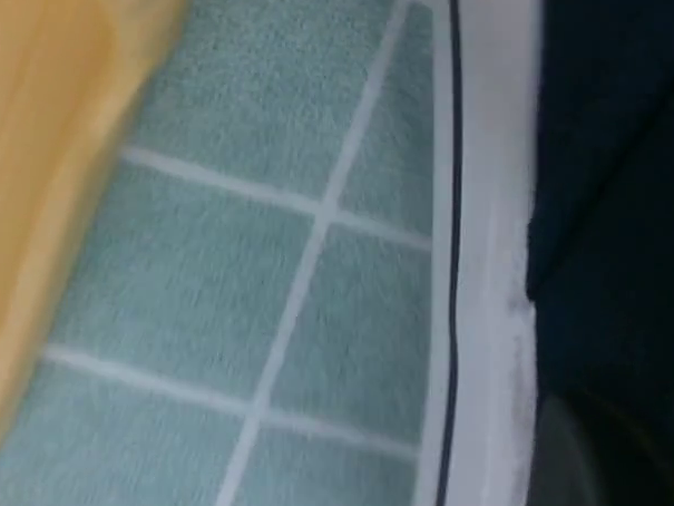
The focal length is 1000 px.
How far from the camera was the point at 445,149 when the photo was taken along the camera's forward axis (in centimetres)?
17.1

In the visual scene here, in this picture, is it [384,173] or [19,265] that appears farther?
[384,173]

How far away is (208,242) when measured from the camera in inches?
6.77

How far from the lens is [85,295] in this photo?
6.77 inches

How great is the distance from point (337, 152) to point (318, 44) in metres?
0.019

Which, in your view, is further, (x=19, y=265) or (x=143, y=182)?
(x=143, y=182)

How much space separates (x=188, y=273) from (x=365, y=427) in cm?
4.4

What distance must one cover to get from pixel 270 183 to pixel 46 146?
0.040 metres

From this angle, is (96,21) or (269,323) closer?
(96,21)

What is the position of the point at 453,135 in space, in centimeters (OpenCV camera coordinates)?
(1.9, -1.9, 16.5)

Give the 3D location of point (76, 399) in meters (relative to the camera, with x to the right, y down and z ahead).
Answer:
(-0.047, 0.026, 0.178)

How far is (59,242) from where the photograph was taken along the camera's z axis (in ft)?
0.477

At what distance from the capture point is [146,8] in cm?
11.5

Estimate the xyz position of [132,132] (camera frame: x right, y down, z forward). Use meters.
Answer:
(-0.034, -0.020, 0.164)

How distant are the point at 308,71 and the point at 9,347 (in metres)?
0.065

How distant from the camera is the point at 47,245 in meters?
0.144

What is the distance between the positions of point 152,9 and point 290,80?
0.168ft

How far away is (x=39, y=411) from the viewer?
0.584ft

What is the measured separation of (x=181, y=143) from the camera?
16.6 cm

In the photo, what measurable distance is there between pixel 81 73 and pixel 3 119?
15 mm

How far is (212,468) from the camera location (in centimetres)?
18.6
